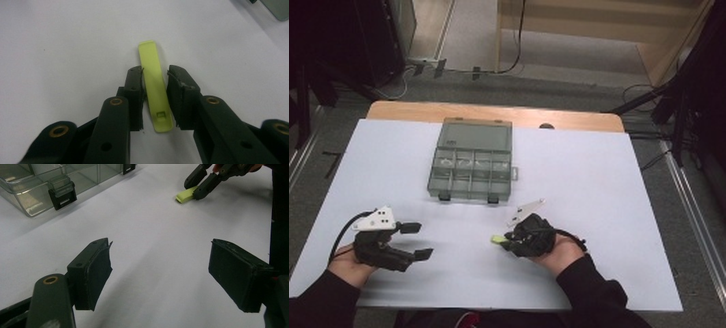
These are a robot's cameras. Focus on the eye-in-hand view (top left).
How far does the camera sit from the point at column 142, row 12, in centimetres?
Estimated at 12.7 cm.

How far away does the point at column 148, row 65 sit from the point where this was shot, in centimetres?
That's 10.2 cm.

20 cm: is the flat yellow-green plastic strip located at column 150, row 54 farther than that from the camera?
no

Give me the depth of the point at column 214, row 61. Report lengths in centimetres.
Roughly 11.2 cm.

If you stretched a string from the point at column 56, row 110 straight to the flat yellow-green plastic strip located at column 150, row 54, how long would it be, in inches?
About 3.3 in apart.

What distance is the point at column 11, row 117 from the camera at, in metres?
0.115 m.

